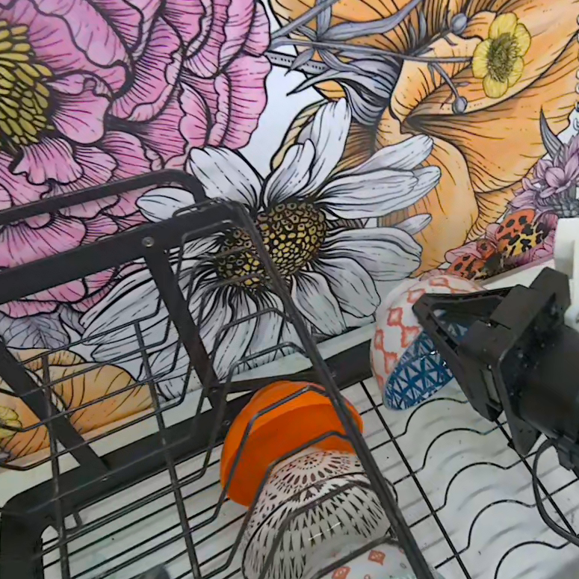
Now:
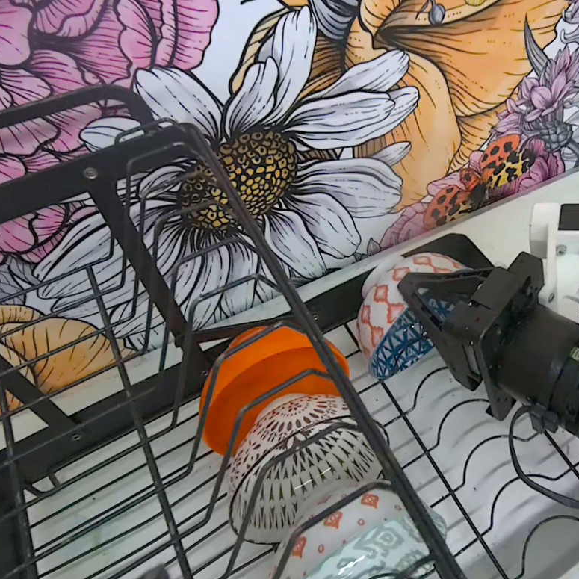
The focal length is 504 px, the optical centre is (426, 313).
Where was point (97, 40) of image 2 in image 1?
[161, 124]
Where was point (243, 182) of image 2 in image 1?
[275, 246]
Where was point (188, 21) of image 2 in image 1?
[240, 109]
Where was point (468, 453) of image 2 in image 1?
[474, 516]
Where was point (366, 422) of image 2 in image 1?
[376, 478]
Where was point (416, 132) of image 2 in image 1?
[437, 205]
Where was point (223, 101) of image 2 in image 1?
[264, 175]
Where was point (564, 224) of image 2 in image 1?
moved
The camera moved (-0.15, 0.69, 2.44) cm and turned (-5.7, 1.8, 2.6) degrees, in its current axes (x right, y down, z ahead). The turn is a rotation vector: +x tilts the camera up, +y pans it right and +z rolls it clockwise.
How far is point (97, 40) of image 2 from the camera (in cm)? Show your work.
Match in image 1: (161, 124)
Lens distortion: small, but non-square pixels can throw off triangulation
Estimated depth ≈ 30.4 cm
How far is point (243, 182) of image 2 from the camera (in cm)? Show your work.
Match in image 1: (275, 246)
Lens distortion: small, but non-square pixels can throw off triangulation
Estimated depth ≈ 41.9 cm
